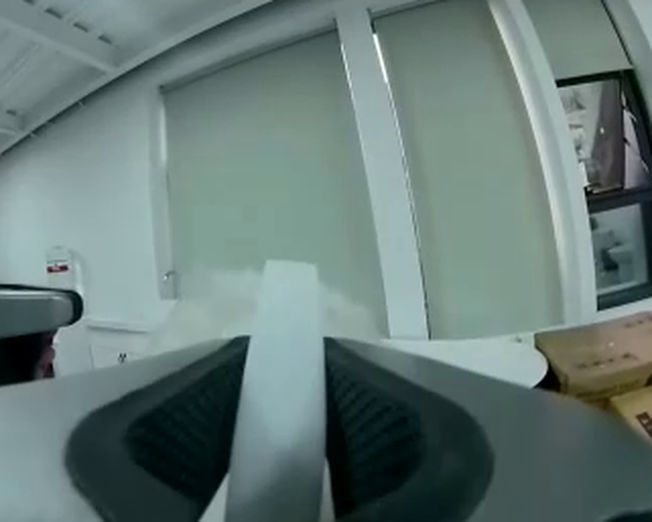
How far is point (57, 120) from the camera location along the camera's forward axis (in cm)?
207.8

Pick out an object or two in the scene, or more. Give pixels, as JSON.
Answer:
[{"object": "flat white handle", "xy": [275, 425]}]

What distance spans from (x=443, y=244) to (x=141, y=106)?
7.275 feet

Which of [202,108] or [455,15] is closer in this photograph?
[455,15]

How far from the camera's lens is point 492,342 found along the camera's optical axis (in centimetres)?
145.6

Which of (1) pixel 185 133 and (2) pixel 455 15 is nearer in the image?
(2) pixel 455 15

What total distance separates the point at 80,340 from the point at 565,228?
279.9 cm

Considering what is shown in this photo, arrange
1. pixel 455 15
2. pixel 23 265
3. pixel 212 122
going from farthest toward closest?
pixel 23 265 → pixel 212 122 → pixel 455 15

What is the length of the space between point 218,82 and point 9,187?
3.10 metres

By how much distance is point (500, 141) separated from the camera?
1.44 meters

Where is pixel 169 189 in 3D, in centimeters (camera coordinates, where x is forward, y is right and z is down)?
(196.7, -111.2, -46.8)

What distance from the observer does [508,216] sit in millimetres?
1495

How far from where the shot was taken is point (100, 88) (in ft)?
6.17

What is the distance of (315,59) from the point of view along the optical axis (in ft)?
5.20

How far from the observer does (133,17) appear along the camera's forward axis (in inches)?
51.99

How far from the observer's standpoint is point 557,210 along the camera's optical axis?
1.37 meters

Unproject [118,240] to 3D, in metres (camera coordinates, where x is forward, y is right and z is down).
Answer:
(1.969, -1.504, -0.083)

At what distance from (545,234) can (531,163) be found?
37.5 cm
